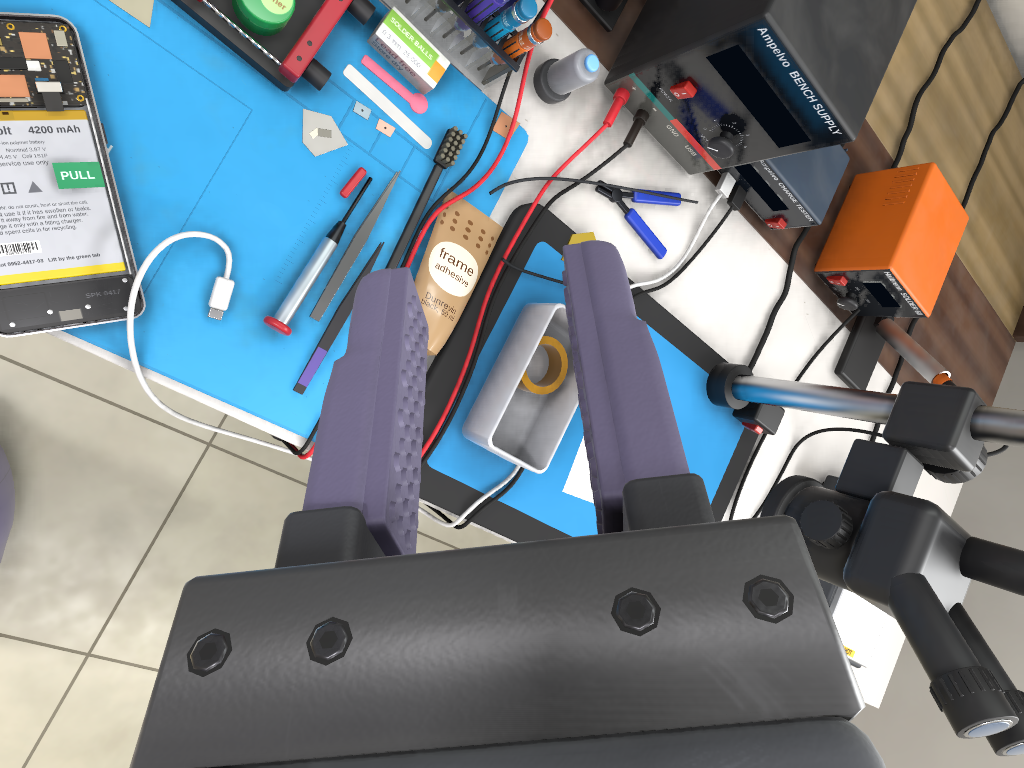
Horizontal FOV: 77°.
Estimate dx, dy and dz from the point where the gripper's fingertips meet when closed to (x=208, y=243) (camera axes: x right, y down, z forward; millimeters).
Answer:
(-184, -68, 272)

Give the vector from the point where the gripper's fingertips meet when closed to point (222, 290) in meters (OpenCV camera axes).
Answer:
(-0.176, -0.039, 0.274)

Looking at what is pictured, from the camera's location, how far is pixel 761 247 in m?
0.673

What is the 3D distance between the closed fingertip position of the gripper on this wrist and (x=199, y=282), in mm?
334

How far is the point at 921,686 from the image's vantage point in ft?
4.399

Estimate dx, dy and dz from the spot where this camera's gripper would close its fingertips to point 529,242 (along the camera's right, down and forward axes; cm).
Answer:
(1.8, -9.3, 38.3)

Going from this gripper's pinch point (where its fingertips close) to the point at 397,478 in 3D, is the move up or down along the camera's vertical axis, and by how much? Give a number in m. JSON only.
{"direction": "down", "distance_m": 0.033}

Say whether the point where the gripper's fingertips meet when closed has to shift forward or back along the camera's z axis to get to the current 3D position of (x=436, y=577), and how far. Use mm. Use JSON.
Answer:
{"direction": "back", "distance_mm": 59}

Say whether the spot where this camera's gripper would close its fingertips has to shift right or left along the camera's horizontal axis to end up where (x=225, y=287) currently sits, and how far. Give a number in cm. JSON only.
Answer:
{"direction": "left", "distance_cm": 17.5}

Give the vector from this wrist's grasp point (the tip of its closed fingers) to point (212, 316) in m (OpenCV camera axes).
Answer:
(-0.183, -0.023, 0.274)

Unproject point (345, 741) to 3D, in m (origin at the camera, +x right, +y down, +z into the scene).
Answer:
(-0.016, 0.033, 0.060)

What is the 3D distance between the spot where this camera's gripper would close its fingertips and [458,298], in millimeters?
350

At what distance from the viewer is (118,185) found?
373 mm

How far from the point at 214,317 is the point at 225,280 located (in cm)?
2.4

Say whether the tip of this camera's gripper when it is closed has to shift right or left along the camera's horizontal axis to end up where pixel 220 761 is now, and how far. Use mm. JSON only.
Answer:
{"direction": "left", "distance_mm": 23}

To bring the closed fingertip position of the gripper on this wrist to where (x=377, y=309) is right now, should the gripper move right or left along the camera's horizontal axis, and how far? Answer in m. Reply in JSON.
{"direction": "left", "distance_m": 0.020}

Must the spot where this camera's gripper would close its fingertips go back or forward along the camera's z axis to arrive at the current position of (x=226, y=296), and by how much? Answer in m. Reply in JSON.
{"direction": "forward", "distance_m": 0.275}

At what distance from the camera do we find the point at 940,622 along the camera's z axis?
0.382m
